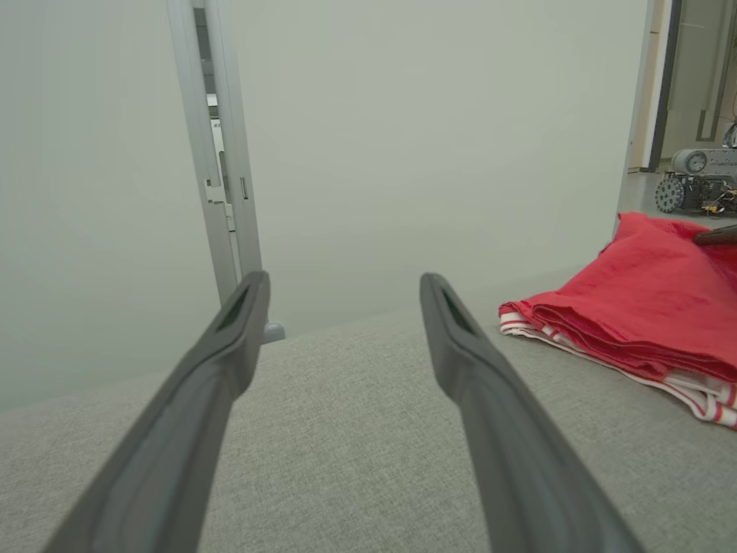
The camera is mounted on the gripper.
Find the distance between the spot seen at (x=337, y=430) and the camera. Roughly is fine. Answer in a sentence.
In camera coordinates, the spot seen at (x=337, y=430) has a depth of 25 cm.
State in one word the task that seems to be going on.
Folding
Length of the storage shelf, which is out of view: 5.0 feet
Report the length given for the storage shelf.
5.0 feet
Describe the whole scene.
Two grey gripper fingers reach over a grey fabric-like surface, with pale panels standing behind it. Folded red cloth lies on the right, on top of white fabric with red stripes. In the background at the far right, a wheeled machine sits on the floor near a doorway.
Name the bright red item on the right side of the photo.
A stack of folded cloth
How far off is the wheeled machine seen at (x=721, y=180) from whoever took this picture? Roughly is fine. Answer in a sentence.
The depth at the wheeled machine seen at (x=721, y=180) is 220 cm.
